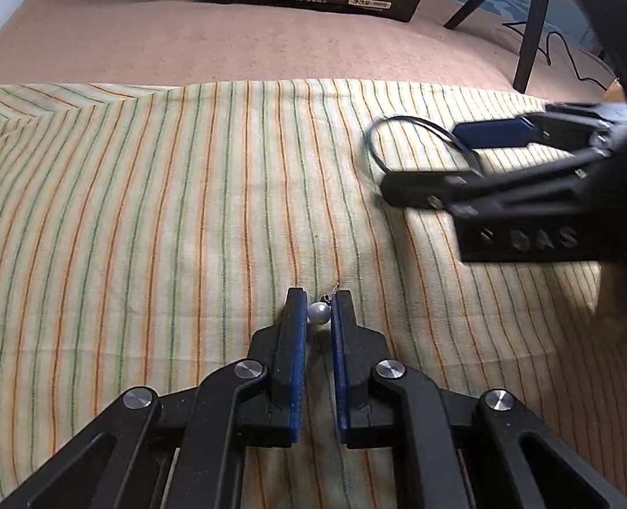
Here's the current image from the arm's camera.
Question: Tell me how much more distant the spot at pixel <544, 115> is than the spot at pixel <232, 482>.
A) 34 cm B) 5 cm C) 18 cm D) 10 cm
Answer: D

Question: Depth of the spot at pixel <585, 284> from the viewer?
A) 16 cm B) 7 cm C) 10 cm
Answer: A

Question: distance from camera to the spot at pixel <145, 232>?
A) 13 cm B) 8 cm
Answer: A

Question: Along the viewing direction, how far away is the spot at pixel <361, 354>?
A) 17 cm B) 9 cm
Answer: B

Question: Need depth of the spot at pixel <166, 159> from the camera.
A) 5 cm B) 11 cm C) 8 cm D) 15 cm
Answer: D

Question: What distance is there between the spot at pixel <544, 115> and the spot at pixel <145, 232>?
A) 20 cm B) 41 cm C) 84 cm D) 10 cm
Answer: A

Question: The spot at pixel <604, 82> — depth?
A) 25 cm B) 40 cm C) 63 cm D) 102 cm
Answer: B

